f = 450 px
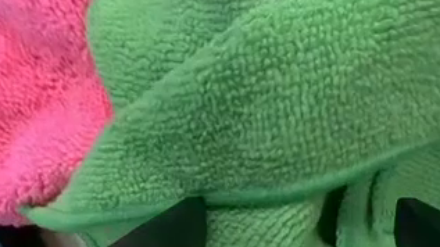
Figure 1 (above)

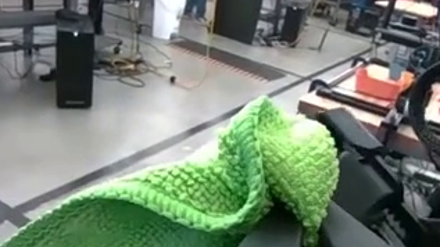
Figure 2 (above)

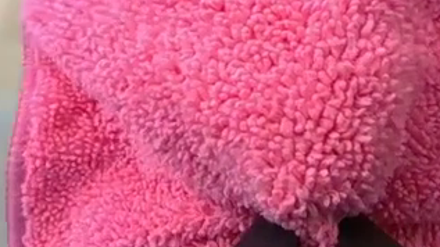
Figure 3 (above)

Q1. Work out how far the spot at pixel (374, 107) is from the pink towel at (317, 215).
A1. 2.5 cm.

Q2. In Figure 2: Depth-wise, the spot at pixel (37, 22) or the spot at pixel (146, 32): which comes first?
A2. The spot at pixel (37, 22).

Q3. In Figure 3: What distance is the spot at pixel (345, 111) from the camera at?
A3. 8.9 cm.

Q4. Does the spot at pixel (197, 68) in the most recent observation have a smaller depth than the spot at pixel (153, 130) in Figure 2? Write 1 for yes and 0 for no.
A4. 1

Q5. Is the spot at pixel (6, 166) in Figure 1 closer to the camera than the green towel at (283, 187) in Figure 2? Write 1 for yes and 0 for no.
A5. 0

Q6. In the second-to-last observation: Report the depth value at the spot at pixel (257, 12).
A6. 565.8 cm.

